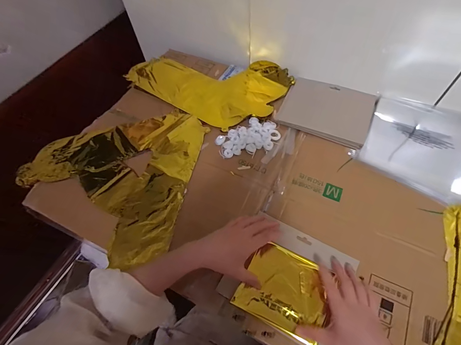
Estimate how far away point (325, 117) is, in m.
0.621
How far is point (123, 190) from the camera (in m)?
0.566
